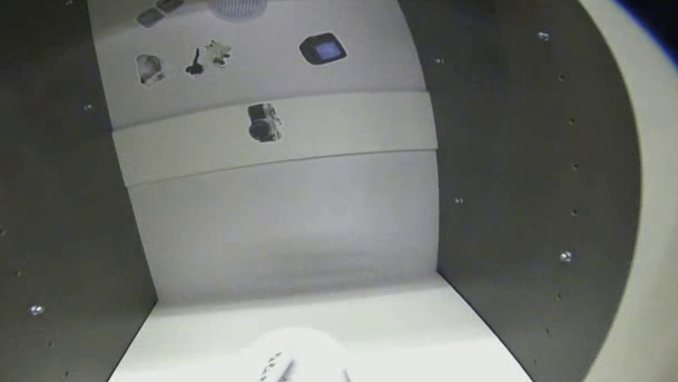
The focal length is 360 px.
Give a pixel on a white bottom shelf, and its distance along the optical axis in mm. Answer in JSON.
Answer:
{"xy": [449, 358], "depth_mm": 262}

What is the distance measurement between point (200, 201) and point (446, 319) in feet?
0.939

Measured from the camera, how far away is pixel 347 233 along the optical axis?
1.321 feet

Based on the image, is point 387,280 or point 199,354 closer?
point 199,354

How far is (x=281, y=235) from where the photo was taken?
1.282ft

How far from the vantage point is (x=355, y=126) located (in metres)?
0.384

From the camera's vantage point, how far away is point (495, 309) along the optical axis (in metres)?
0.289

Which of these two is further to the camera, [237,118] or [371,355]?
[237,118]

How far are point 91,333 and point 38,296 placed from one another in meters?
0.075

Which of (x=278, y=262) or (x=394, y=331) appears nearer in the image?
(x=394, y=331)

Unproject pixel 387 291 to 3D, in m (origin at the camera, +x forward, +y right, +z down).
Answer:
(0.388, 0.058, 0.121)

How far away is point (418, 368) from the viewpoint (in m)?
0.251

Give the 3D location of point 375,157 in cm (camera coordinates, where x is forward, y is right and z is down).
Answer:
(39.3, 4.1, -4.2)

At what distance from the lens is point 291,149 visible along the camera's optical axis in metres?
0.378

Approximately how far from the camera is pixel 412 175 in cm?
40.1

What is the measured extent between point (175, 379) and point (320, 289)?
0.676ft

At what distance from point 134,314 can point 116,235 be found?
0.319ft

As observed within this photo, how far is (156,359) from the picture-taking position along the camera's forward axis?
257 millimetres
